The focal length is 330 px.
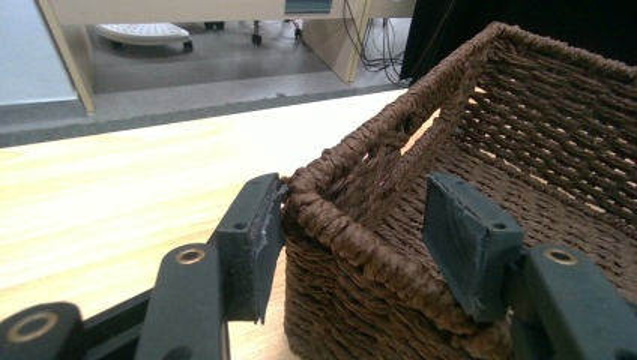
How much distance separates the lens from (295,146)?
12.18 inches

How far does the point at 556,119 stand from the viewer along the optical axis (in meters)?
0.278

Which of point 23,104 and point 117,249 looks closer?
point 117,249

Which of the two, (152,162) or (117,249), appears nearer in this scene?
(117,249)

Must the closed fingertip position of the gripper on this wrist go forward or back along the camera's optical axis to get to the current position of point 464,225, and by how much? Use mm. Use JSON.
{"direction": "back", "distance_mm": 31}

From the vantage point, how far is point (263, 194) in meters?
0.088

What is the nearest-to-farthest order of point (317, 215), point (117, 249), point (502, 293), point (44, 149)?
1. point (502, 293)
2. point (317, 215)
3. point (117, 249)
4. point (44, 149)

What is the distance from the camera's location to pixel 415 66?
4.594 ft

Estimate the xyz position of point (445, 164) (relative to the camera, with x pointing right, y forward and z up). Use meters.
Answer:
(0.121, 0.312, 0.015)

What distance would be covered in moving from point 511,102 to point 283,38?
1.880 m

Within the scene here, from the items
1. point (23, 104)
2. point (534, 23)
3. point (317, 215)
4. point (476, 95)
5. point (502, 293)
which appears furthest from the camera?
point (23, 104)

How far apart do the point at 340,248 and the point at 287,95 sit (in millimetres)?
1480

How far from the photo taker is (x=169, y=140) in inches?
11.48

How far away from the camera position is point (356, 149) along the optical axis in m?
0.141

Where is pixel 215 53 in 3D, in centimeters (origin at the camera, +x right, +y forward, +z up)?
(-54.1, 169.7, 66.4)

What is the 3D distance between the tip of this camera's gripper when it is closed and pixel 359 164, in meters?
0.043

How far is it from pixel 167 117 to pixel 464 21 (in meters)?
1.206

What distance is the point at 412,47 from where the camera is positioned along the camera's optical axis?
4.454 feet

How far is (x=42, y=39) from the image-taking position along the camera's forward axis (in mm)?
1021

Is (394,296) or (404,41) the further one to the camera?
(404,41)

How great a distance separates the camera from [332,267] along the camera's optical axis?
101 mm

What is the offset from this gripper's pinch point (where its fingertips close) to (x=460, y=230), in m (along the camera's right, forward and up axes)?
(0.030, -0.029, -0.017)

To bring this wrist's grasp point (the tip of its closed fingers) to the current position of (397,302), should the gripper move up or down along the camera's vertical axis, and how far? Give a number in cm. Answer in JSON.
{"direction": "down", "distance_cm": 3.8}

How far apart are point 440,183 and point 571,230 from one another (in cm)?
24.9

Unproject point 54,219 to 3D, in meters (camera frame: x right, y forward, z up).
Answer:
(-0.178, 0.217, -0.027)

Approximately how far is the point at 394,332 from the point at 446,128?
250 millimetres

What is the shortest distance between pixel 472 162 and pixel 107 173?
322mm
